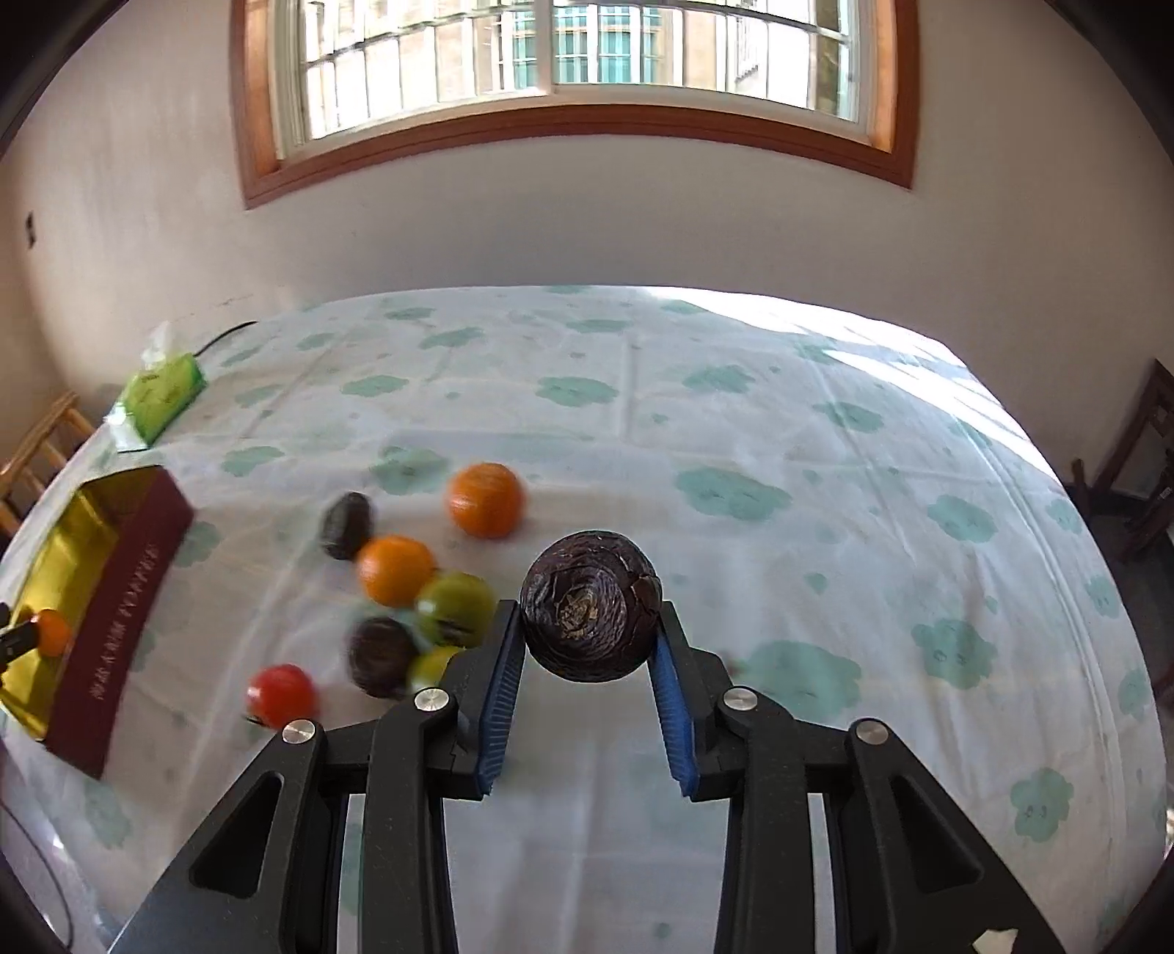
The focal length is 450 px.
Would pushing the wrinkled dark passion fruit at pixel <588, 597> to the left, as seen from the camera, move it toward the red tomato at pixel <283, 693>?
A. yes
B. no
A
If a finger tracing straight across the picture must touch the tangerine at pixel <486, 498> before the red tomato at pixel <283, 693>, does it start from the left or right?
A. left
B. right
B
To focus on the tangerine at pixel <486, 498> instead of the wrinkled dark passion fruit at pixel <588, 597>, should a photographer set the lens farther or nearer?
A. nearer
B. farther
B
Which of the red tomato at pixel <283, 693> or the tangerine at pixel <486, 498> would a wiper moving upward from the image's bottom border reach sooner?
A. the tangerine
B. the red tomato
B
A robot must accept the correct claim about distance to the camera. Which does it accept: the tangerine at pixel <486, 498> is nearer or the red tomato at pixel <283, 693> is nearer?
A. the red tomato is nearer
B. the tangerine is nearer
A
